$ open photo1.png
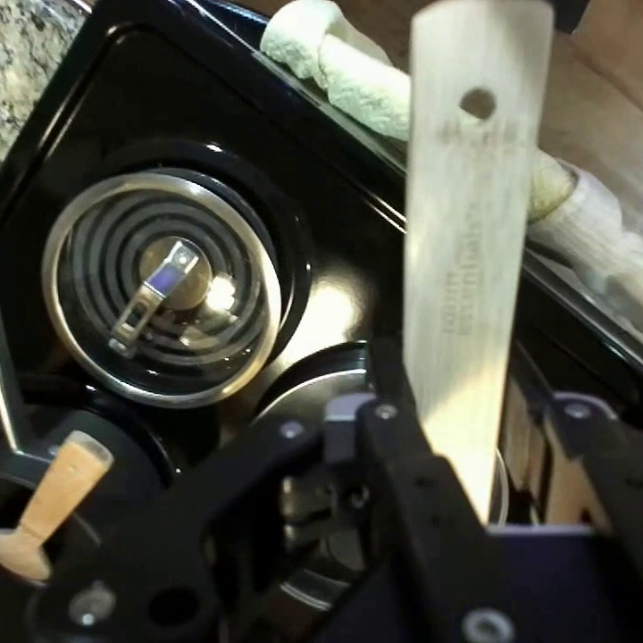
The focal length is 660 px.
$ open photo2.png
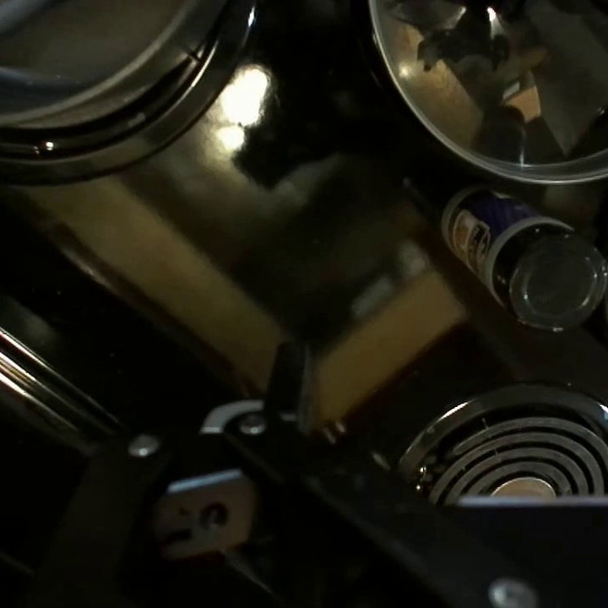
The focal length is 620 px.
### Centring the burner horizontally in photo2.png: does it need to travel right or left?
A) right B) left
B

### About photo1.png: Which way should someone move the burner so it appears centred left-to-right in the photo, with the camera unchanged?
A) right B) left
A

